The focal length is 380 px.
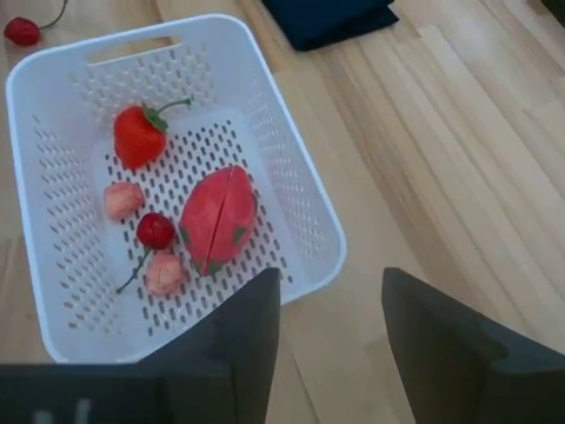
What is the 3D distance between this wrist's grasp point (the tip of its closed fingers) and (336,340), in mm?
163

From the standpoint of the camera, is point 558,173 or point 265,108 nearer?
point 265,108

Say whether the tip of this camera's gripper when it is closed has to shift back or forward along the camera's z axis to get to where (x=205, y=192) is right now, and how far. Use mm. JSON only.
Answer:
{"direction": "forward", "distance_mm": 132}

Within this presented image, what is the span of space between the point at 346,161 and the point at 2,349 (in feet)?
0.891

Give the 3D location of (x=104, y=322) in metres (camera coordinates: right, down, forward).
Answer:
(-0.104, 0.064, 0.226)

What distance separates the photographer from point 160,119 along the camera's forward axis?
28.8 cm

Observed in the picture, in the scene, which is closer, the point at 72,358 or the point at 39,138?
the point at 72,358

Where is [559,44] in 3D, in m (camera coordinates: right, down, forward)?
(0.288, -0.174, 0.379)

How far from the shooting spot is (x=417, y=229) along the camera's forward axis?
289 millimetres

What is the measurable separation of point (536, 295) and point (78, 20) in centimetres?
45.8

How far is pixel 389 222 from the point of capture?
0.291 meters

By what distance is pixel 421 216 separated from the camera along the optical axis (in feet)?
0.962

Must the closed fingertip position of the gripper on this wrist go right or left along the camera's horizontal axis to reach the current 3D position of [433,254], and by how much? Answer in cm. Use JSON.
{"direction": "right", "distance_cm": 9.8}

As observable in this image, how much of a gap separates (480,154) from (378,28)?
16.1cm

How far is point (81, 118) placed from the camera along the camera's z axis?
0.277m

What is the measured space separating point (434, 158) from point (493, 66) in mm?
132

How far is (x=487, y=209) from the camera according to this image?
0.298 meters

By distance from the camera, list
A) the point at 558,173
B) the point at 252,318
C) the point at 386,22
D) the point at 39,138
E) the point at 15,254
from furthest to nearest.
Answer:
1. the point at 386,22
2. the point at 558,173
3. the point at 15,254
4. the point at 39,138
5. the point at 252,318

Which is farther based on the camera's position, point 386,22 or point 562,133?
point 386,22

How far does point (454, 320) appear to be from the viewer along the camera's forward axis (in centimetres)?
7.0

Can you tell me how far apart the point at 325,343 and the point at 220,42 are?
219 mm

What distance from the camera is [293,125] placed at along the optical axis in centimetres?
21.1

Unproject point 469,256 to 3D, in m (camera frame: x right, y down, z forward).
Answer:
(0.142, 0.034, 0.282)

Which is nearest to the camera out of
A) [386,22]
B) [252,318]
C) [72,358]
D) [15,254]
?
[252,318]

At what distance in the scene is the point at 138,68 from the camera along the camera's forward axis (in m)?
0.266

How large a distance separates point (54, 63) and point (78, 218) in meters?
0.097

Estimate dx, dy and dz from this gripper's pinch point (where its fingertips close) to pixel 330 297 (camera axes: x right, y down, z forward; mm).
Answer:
(18, 41, 158)
